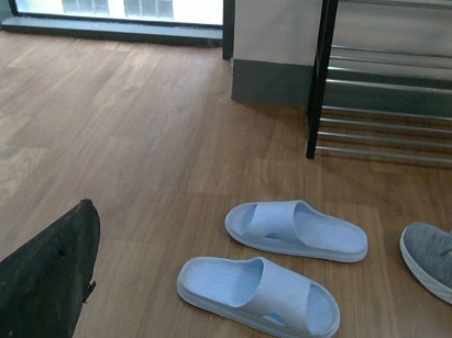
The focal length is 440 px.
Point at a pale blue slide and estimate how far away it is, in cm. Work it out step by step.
Location: (254, 292)
Endpoints: (185, 265), (339, 323)
Apparent span = √((339 - 185)² + (323 - 265)²) = 165 px
Actual span ≈ 22.5 cm
Distance from the camera = focal length × actual span / apparent span = 440 × 22.5 / 165 = 60.0 cm
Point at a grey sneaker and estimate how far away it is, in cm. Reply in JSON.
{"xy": [428, 248], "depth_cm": 68.0}
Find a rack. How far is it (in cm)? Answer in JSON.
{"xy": [450, 139], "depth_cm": 94.7}
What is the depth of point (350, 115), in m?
1.030
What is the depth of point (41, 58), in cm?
128.0
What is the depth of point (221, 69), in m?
1.222
